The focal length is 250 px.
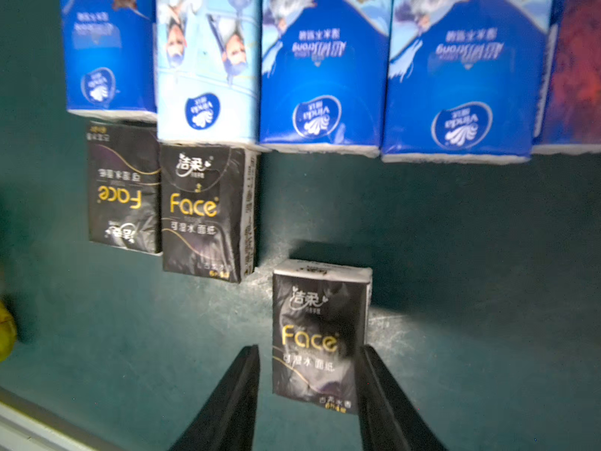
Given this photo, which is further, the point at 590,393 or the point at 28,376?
the point at 28,376

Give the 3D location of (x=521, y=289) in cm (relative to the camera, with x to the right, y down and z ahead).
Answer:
(10.3, 2.8, 12.0)

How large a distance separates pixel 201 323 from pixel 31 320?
0.143 m

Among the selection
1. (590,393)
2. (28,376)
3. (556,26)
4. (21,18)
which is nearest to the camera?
(556,26)

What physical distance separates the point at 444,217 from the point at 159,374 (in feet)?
0.640

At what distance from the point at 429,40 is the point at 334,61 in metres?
0.034

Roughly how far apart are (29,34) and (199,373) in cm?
22.7

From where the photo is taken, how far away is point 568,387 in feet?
0.399

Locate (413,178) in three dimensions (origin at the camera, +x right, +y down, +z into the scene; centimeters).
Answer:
(5.4, -2.1, 12.3)

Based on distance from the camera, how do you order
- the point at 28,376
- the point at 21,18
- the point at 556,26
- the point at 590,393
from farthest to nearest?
the point at 28,376, the point at 21,18, the point at 590,393, the point at 556,26

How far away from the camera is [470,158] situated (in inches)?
3.88

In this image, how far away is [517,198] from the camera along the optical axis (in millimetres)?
116

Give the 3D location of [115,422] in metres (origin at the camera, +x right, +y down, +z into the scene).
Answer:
(-0.134, 0.133, 0.182)

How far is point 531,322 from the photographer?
0.121m

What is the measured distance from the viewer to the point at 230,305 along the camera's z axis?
151 millimetres

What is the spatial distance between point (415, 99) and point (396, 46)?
20mm

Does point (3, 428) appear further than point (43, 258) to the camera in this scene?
Yes

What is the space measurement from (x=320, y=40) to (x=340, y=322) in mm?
108

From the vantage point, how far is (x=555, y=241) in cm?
11.5

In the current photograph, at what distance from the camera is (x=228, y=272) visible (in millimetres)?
123

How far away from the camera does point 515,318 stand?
122 mm

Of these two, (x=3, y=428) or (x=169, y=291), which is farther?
(x=3, y=428)

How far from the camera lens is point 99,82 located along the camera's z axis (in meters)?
0.117
